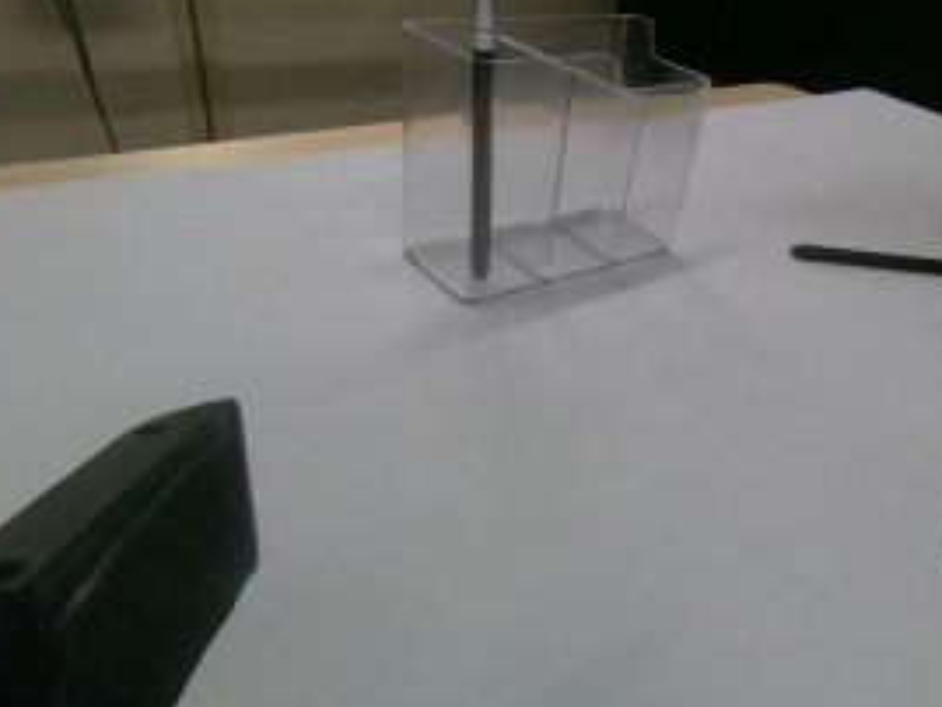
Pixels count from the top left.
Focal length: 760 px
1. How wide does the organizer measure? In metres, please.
0.130
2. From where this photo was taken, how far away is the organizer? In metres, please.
0.304
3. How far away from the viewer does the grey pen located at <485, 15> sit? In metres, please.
0.258
